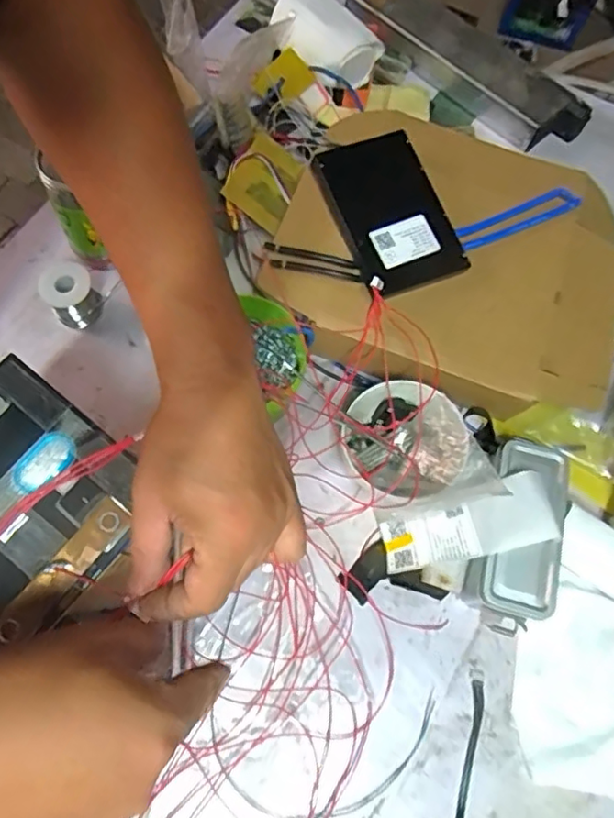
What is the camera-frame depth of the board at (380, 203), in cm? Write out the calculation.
Opposite edges: (354, 142), (424, 286)
Physical size across the line of sight ≈ 15.8 cm
Size in pixels = sqrt((424 - 354)^2 + (286 - 142)^2) = 160 px
Focal length ≈ 570 px
Distance from the camera = focal length * physical size / size in pixels = 570 * 15.8 / 160 = 56.3 cm
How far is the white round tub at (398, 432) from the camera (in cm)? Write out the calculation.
Opposite edges: (342, 439), (470, 439)
Physical size across the line of sight ≈ 12.3 cm
Size in pixels = 470 - 342 = 128 px
Distance from the camera = focal length * physical size / size in pixels = 570 * 12.3 / 128 = 54.8 cm
